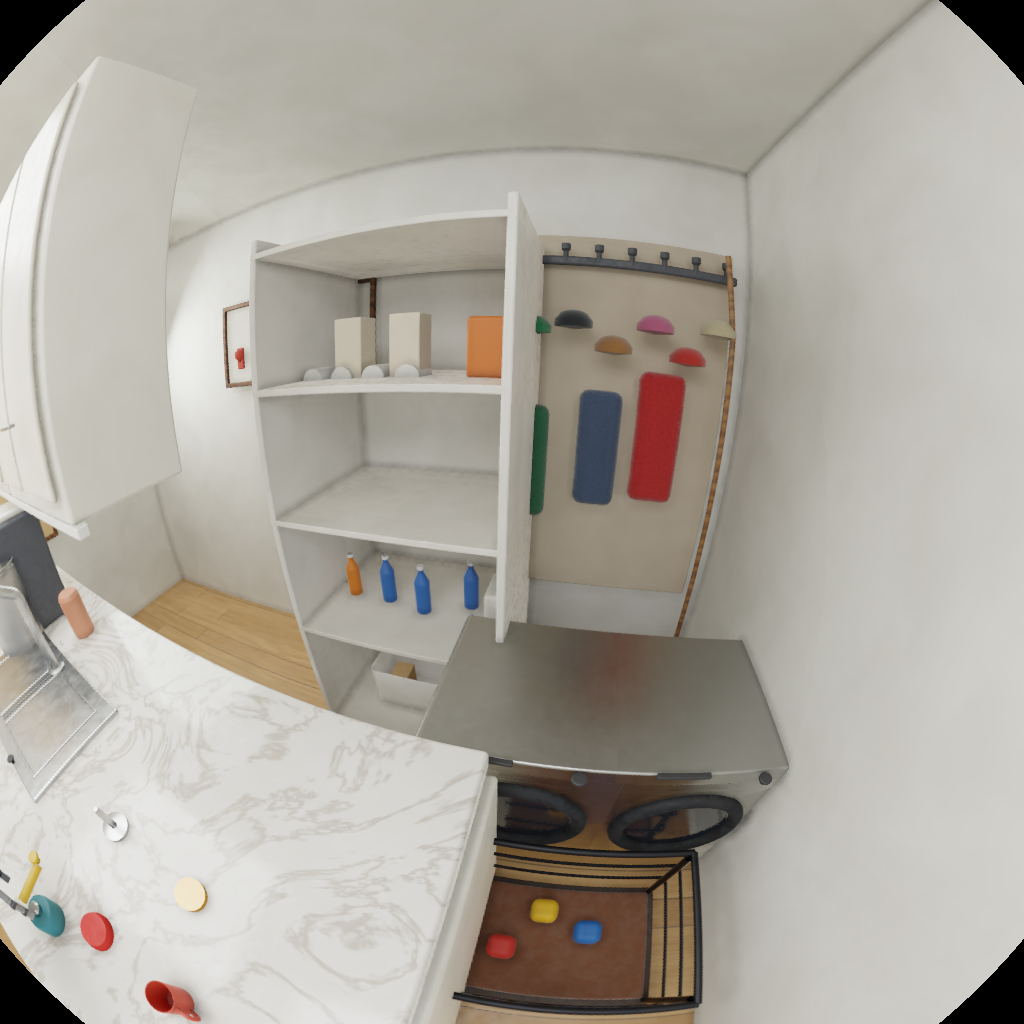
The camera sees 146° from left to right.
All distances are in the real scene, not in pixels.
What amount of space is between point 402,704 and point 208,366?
2467 millimetres

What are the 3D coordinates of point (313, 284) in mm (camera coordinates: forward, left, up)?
(1336, 820, 940)

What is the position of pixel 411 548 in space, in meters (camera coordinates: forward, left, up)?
(2.188, 0.560, -0.203)

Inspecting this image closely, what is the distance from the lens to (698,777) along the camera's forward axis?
834mm

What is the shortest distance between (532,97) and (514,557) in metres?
1.75

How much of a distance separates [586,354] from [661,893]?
231.8 centimetres

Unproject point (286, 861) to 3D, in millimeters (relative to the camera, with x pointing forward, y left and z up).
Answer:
(518, 473, -733)

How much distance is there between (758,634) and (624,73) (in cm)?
200.2

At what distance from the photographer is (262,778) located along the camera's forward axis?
696 millimetres

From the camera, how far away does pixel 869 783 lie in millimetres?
476

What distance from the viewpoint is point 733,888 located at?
2.563 feet

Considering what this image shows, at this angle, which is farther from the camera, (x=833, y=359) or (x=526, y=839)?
(x=526, y=839)

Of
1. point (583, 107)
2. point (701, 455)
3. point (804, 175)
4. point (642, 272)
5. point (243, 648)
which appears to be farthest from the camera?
point (243, 648)

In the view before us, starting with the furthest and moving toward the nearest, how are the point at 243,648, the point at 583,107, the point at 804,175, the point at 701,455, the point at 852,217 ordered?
1. the point at 243,648
2. the point at 701,455
3. the point at 583,107
4. the point at 804,175
5. the point at 852,217

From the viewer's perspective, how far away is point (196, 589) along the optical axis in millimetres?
2778

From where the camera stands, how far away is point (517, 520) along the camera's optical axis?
4.665 feet

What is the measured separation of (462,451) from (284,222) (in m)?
1.74

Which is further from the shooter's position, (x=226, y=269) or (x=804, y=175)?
(x=226, y=269)

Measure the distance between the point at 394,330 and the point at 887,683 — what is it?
5.773ft

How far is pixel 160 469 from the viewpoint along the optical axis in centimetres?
64.4

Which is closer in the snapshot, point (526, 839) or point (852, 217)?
point (852, 217)

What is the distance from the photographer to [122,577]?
218.5 cm

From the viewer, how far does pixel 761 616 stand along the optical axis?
1.24m
